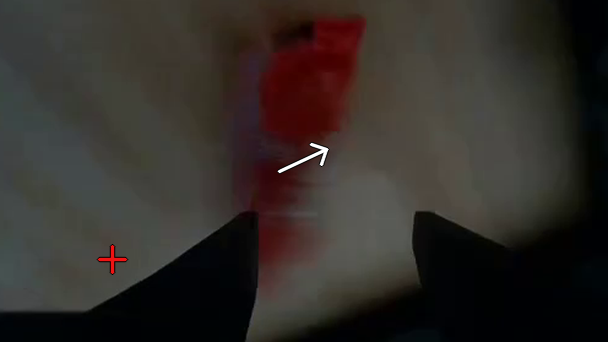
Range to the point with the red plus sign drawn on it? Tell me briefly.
It's roughly 0.143 metres from the lens.
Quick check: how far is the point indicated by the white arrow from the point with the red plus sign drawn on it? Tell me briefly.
They're about 0.087 metres apart.
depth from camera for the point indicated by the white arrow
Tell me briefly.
The camera is 0.128 metres from the point indicated by the white arrow.
